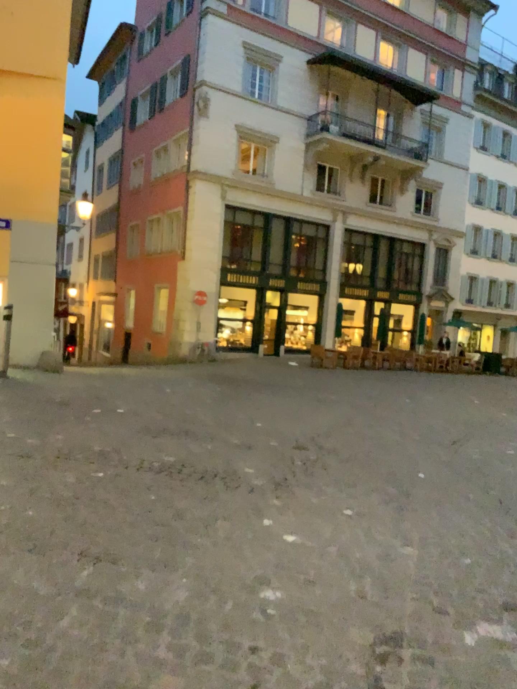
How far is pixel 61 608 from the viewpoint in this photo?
2418mm

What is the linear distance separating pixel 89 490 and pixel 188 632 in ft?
5.94

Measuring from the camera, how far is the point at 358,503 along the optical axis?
410 cm

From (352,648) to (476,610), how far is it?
28.0 inches

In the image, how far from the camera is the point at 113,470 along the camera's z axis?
173 inches

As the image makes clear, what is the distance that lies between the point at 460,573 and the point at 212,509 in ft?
5.08

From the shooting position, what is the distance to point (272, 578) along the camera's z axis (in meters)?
2.85

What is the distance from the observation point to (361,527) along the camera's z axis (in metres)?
3.64

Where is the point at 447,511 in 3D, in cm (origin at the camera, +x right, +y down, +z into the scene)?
(132, 122, 401)

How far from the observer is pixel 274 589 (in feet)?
9.00

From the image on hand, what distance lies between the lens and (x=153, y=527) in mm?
3359

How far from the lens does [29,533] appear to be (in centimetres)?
313

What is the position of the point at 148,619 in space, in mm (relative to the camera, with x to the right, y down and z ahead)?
(-456, 1177, 2398)

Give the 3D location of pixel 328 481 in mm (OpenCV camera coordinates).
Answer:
(562, 1146, 4551)

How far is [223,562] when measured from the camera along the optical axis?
9.79 feet
